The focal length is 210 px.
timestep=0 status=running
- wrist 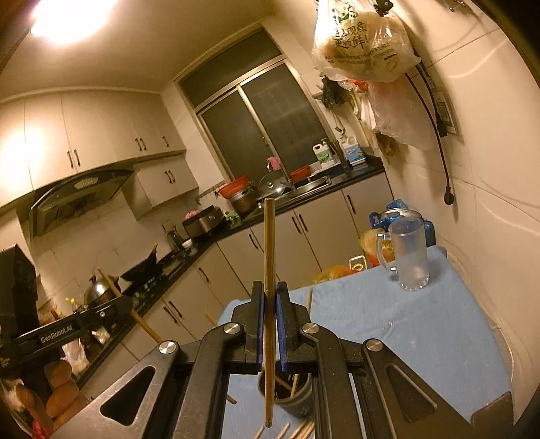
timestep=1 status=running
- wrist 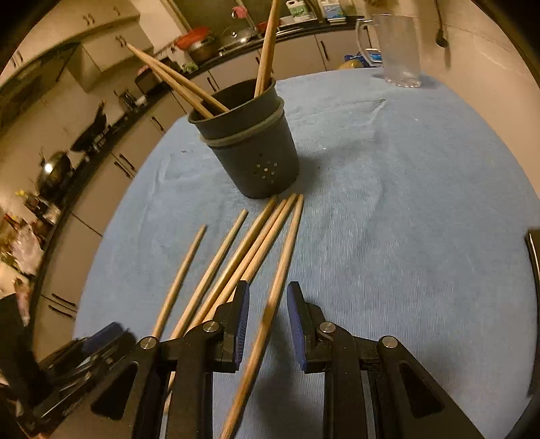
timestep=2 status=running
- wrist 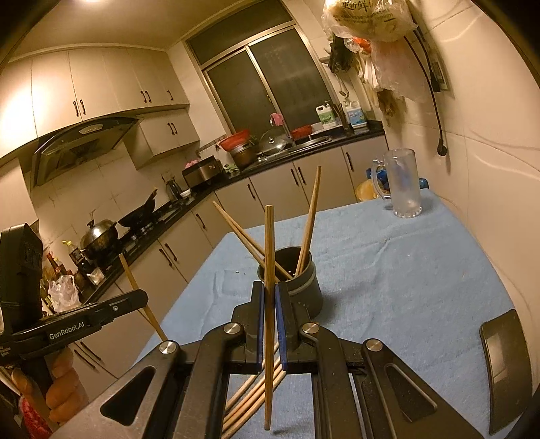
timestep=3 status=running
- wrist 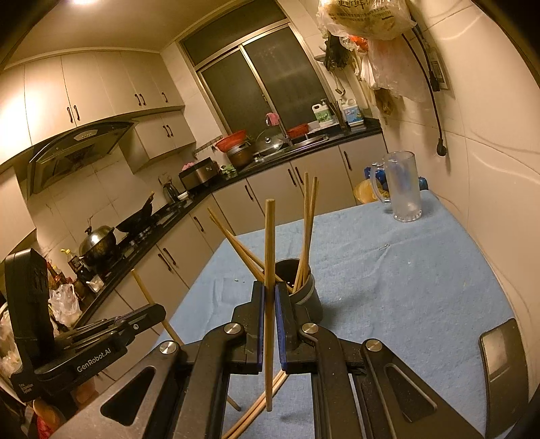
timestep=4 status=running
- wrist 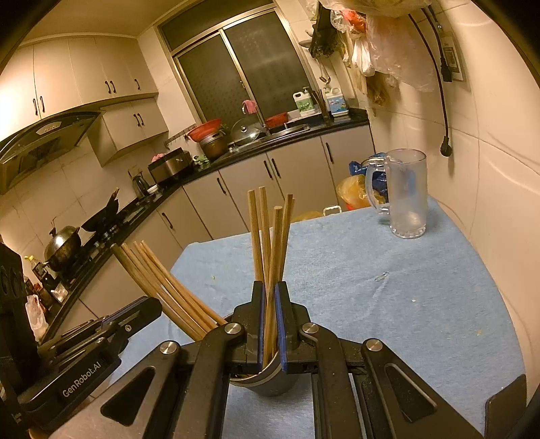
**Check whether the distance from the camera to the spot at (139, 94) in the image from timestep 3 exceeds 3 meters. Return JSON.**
{"estimate": false}

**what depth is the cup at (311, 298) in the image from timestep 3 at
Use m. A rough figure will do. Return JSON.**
{"estimate_m": 0.28}

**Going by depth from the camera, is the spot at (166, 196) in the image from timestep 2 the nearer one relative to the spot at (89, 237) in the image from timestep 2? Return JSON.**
{"estimate": false}

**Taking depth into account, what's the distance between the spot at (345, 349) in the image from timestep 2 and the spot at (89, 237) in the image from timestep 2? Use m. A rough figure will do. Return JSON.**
{"estimate_m": 1.36}

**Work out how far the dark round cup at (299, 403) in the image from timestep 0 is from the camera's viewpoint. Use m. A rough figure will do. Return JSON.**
{"estimate_m": 0.22}

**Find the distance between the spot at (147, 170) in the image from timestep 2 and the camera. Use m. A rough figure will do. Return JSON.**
{"estimate_m": 1.66}

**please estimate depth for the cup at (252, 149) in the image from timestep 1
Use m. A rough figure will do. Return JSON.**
{"estimate_m": 0.16}

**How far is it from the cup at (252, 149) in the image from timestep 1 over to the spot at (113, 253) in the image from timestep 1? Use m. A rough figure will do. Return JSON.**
{"estimate_m": 0.28}

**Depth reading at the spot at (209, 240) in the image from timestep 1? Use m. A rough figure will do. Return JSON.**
{"estimate_m": 0.21}

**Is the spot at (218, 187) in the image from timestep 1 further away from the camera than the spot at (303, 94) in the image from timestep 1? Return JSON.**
{"estimate": false}

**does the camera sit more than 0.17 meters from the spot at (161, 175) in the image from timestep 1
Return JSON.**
{"estimate": true}

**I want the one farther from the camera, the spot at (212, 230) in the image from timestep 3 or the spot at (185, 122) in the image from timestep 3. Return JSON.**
{"estimate": "spot at (185, 122) in the image from timestep 3"}

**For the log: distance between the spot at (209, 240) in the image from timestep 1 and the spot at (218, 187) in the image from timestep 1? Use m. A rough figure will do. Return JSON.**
{"estimate_m": 0.07}

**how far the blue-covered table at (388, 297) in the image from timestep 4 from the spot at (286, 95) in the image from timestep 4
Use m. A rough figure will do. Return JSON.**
{"estimate_m": 1.85}

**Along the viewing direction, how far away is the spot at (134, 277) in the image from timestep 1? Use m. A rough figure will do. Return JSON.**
{"estimate_m": 0.22}

